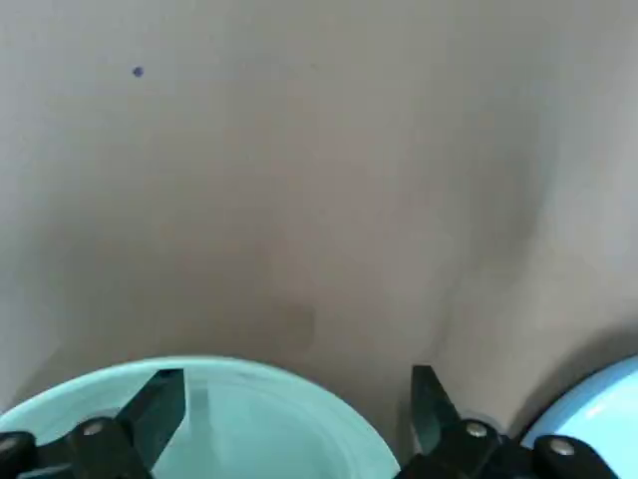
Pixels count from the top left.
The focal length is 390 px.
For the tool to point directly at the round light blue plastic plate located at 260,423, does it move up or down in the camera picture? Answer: Head down to aim at the round light blue plastic plate located at 260,423.
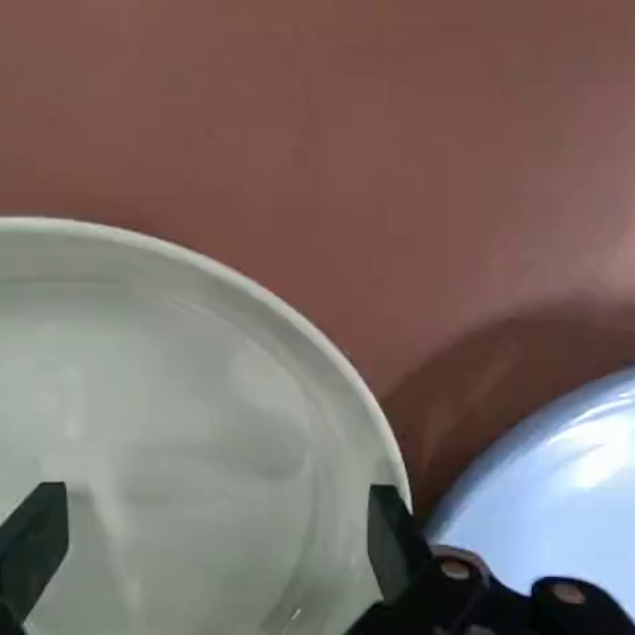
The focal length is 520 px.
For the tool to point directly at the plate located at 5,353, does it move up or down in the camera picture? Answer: Head up to aim at the plate located at 5,353.
